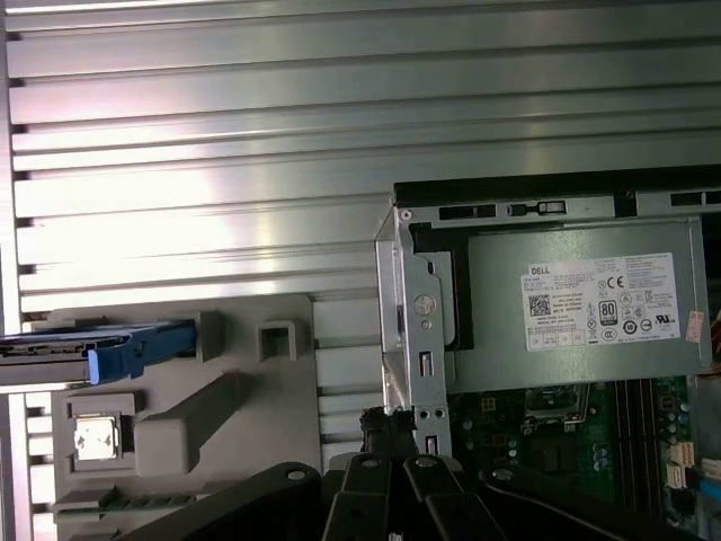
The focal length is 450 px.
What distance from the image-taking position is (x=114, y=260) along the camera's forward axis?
0.371 meters

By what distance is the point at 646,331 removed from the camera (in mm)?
218

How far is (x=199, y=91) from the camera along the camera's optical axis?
0.375 metres

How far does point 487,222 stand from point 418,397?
87 mm

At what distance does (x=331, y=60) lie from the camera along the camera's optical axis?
377mm

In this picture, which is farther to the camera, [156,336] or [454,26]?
[454,26]

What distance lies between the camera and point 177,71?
0.376m

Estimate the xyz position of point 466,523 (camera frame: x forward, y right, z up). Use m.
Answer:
(0.083, 0.020, -0.047)

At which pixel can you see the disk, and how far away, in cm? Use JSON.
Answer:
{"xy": [96, 347], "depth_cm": 21.7}

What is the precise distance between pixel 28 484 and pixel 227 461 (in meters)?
0.167

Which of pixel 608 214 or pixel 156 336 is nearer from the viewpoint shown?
pixel 608 214

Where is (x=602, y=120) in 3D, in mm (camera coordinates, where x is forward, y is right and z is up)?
(378, 207, 134)

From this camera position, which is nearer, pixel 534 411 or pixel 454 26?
pixel 534 411

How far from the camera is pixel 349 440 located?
1.210 ft

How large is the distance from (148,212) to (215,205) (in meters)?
0.057

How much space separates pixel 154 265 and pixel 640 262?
0.346m

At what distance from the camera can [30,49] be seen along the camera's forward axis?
374 millimetres

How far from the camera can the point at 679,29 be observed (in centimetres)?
38.1
